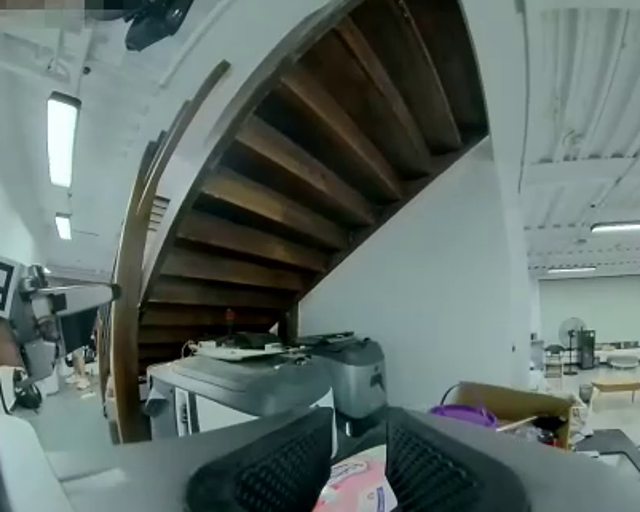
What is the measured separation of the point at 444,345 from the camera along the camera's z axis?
4.361 ft

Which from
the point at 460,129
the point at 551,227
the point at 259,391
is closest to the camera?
the point at 259,391

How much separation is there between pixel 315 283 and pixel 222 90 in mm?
1474

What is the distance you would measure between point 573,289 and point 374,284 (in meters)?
5.173

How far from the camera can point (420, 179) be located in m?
1.607

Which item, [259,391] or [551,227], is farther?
[551,227]

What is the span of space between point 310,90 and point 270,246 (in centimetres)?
92.7

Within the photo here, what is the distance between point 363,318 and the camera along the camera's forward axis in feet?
5.624

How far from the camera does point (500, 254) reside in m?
1.252

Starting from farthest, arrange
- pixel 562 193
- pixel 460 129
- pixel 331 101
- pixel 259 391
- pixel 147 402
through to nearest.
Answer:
pixel 562 193 > pixel 460 129 > pixel 331 101 > pixel 147 402 > pixel 259 391

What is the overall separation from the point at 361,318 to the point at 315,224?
76.0 cm

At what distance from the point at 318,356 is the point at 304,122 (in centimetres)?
115.2

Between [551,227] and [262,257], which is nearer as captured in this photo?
[262,257]

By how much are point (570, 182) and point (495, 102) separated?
1.340 metres

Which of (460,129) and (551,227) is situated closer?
(460,129)

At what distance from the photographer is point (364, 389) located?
3.847ft

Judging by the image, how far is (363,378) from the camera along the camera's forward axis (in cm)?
118.0

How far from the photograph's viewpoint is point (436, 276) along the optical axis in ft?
4.762

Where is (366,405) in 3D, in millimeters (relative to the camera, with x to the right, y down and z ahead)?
(236, 825, 1149)

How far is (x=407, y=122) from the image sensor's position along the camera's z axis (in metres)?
1.198

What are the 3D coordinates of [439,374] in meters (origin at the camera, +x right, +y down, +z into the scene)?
(0.762, 0.756, 1.305)

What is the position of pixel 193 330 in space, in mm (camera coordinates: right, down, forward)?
(-1040, 576, 1833)

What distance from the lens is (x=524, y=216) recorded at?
252.2cm
